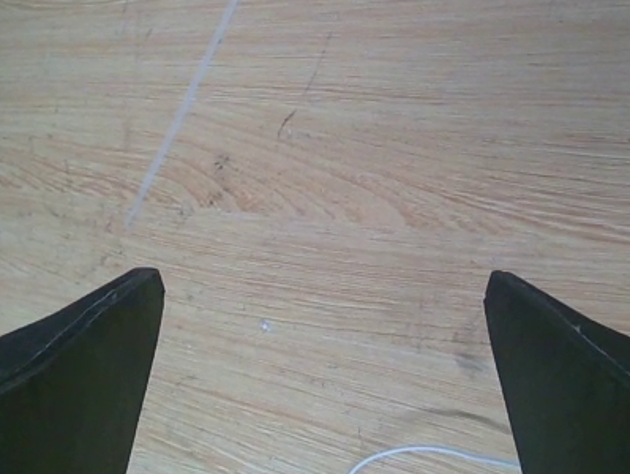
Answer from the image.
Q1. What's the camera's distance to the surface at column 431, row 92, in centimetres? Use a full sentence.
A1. The estimated depth of the surface at column 431, row 92 from the camera is 28.6 cm.

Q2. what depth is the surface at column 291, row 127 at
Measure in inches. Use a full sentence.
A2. Along the camera's viewing axis, the surface at column 291, row 127 is 12.5 in out.

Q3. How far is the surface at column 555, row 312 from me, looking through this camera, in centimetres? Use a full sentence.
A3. Measured from the camera, the surface at column 555, row 312 is 10.9 cm away.

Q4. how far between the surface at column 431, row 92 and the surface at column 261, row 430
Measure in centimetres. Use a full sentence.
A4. The distance of the surface at column 431, row 92 from the surface at column 261, row 430 is about 18.3 cm.

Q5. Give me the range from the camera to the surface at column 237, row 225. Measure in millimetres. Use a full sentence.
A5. The camera sees the surface at column 237, row 225 at a depth of 326 mm.

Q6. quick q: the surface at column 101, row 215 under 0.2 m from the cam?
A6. no

